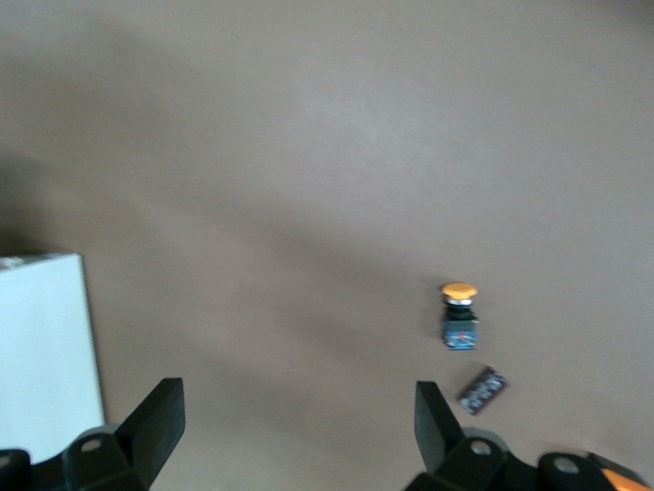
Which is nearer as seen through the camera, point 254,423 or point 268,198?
point 268,198

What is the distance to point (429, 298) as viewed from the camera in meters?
0.517

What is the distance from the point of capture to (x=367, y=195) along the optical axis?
50.1cm

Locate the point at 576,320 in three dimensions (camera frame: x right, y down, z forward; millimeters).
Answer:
(320, 95, 508)

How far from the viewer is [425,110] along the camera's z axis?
1.571ft

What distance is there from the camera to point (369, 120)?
0.485 metres

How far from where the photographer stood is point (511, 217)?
492 millimetres

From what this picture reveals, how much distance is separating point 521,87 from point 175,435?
1.651ft

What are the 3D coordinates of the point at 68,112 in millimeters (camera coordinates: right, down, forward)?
(-339, -176, 510)

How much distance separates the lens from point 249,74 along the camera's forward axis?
0.486 m

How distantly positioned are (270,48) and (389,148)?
190mm

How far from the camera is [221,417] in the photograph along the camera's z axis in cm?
56.7

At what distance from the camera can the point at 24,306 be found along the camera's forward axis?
0.438m

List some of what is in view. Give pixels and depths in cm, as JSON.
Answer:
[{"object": "button", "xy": [460, 318], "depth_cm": 49.4}, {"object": "component", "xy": [480, 389], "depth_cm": 51.0}]

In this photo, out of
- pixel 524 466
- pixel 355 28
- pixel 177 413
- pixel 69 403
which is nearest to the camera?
pixel 524 466

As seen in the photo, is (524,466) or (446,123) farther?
(446,123)

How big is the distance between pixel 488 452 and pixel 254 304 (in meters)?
0.457

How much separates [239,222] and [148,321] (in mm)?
195
